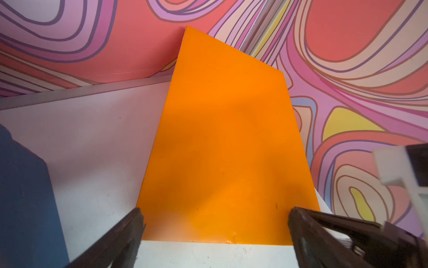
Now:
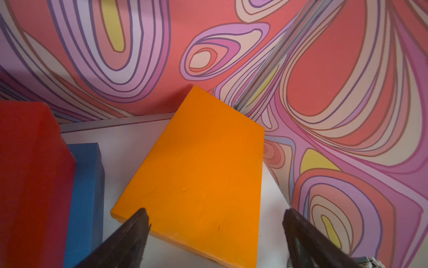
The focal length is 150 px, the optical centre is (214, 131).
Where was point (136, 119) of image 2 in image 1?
[97, 88]
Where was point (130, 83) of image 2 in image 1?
[66, 23]
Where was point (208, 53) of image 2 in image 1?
out of view
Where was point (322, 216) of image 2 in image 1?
[351, 188]
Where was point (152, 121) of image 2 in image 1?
[121, 90]
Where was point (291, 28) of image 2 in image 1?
out of view
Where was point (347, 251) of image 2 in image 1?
[382, 225]
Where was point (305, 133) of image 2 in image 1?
[331, 87]
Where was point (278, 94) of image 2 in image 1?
[293, 37]
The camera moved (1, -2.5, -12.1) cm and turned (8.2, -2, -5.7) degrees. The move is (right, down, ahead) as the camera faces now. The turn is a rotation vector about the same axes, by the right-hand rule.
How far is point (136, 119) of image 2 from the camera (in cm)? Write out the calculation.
In image 1: (97, 88)
Lens distortion: small
With the camera's turn undone = (97, 88) rotated by (-8.2, 2, 5.7) degrees = (112, 101)
Parallax in x = 112 - 136 = -24 px
Pixels from centre = 112 - 214 = -102 px
Depth = (focal length * move right - pixels from centre * move ahead) / parallax = (150 * 1 - (-102) * (-12.1)) / (-24) = (150 - 1234.2) / (-24) = -1084.2 / (-24) = 45.2 cm
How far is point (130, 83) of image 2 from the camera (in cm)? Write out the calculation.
In image 1: (66, 23)
Lens distortion: small, but non-square pixels can throw off triangulation
Estimated depth ~ 36.9 cm
